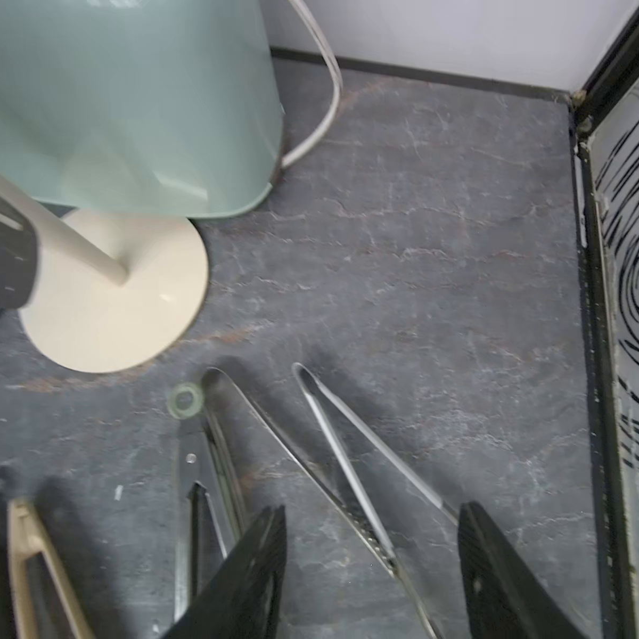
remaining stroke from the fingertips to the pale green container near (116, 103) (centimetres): 15.9
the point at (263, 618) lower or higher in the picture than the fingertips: lower
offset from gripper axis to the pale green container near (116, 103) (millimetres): 140 left, then 99 up
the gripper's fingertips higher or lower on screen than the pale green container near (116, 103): lower
